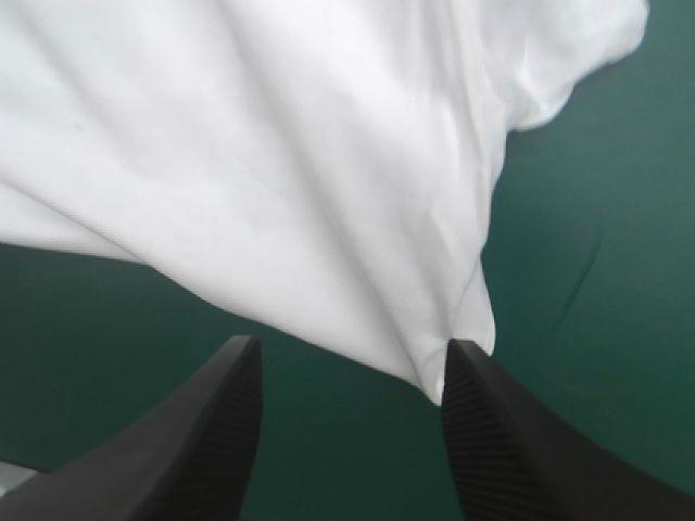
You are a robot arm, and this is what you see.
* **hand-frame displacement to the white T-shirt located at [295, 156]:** 0.02 m left; 0.03 m up; 0.10 m forward
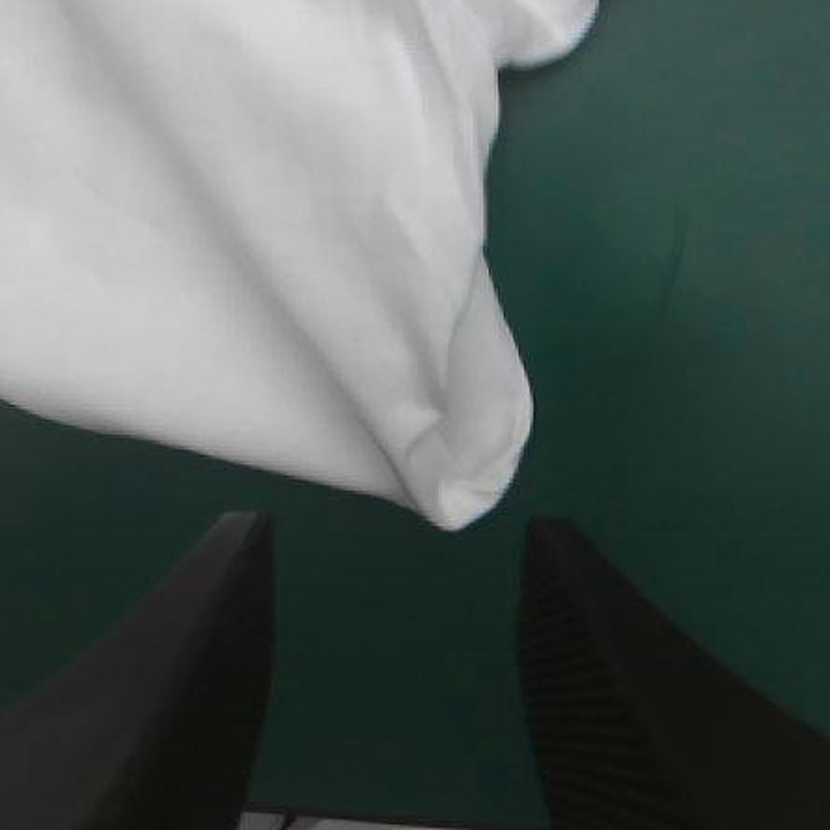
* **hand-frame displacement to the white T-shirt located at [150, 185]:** 0.06 m left; 0.03 m up; 0.11 m forward
